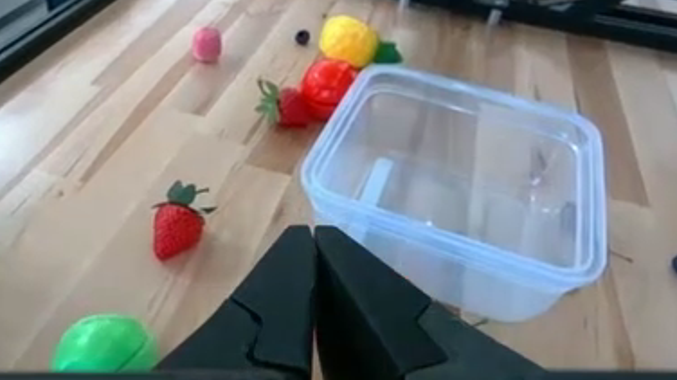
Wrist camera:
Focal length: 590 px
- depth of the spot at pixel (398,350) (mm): 65
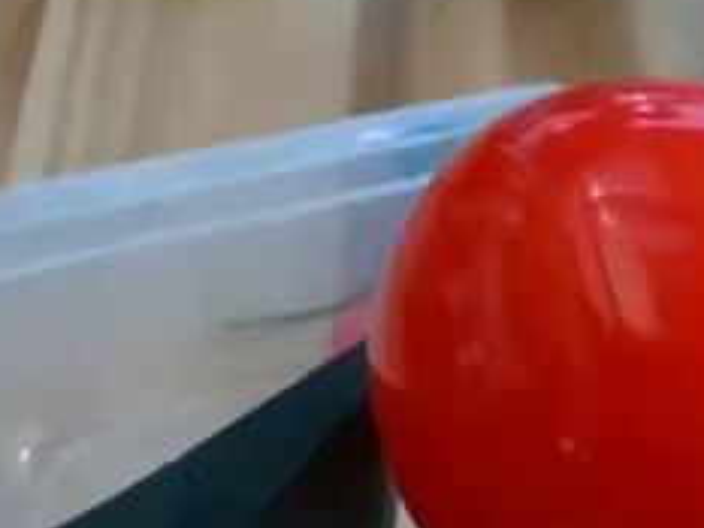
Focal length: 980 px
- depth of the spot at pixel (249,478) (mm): 76
